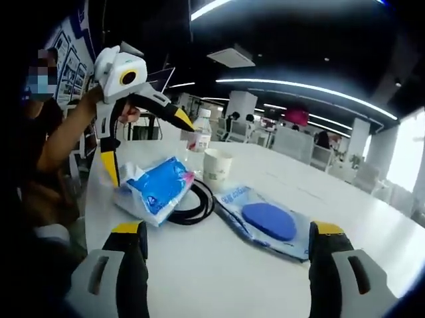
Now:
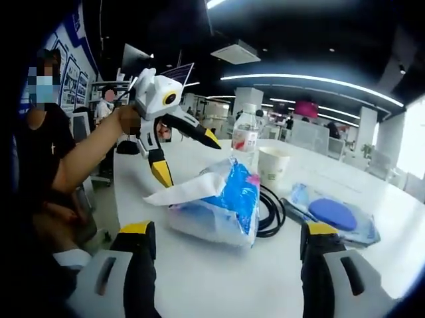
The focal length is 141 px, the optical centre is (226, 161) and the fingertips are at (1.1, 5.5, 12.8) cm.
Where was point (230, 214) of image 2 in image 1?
[140, 194]
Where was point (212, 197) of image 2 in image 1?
[131, 180]
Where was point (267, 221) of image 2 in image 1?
[193, 212]
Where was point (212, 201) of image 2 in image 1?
[132, 183]
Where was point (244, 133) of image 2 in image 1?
[196, 135]
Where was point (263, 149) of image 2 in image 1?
[208, 150]
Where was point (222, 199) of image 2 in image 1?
[139, 184]
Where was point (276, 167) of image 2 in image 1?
[216, 168]
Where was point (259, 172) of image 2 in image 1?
[202, 171]
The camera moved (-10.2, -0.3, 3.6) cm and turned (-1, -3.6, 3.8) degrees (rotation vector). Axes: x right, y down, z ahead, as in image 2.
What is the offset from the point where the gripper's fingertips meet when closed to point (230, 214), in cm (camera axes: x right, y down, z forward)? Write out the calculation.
Match in image 1: (140, 194)
Lens distortion: too large to triangulate
Depth ≈ 12.7 cm
Right of the camera ≈ 0.4 cm
Down from the camera ≈ 5.1 cm
From the fingertips = (right, down, depth) − fingertips = (0.4, 5.1, 12.7) − (1.1, 5.5, 12.8) = (-0.7, -0.4, -0.1) cm
If I closed now, would that point be between the fingertips? yes
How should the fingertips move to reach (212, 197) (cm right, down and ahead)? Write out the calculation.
Match in image 1: (131, 180)
Lens distortion: too large to triangulate
Depth ≈ 13.8 cm
Right of the camera ≈ -1.3 cm
Down from the camera ≈ 3.7 cm
From the fingertips = (right, down, depth) − fingertips = (-1.3, 3.7, 13.8) − (1.1, 5.5, 12.8) = (-2.4, -1.8, 1.0) cm
If I closed now, would that point be between the fingertips? no
